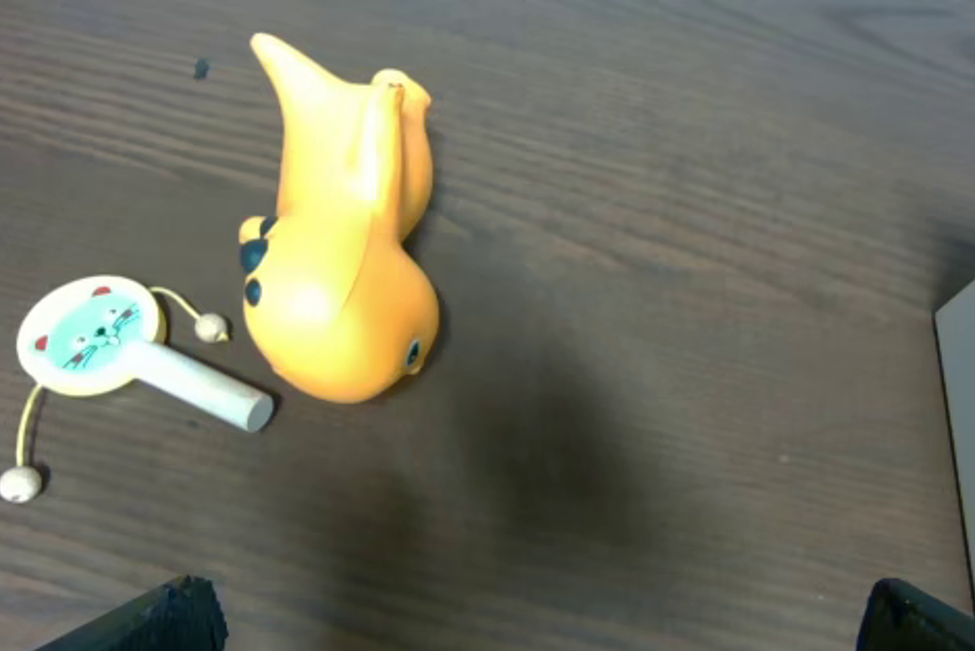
Which of the yellow duck toy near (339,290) and the small round rattle near (94,329) is closer to the fingertips of the robot arm?
Options: the small round rattle | the yellow duck toy
=> the yellow duck toy
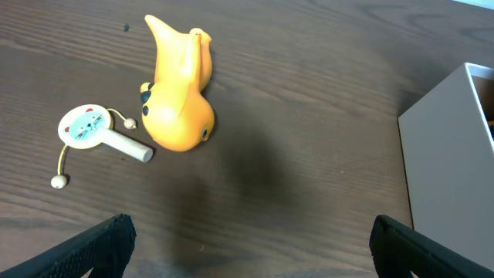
Which of the small round rattle near (86,123) and the yellow duck toy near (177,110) is closer to the fingertips of the robot arm?
Options: the small round rattle | the yellow duck toy
=> the yellow duck toy
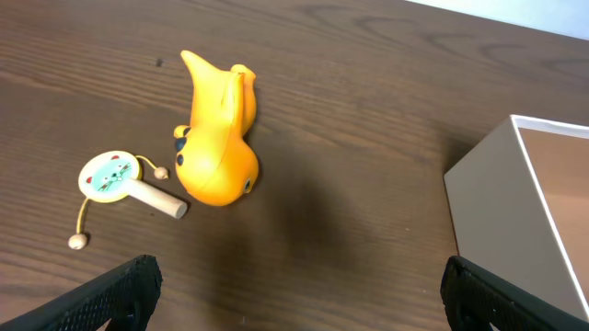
Which of the orange duck-shaped toy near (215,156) and the small drum rattle near (109,180) is closer to the fingertips of the robot arm?
Options: the small drum rattle | the orange duck-shaped toy
=> the orange duck-shaped toy
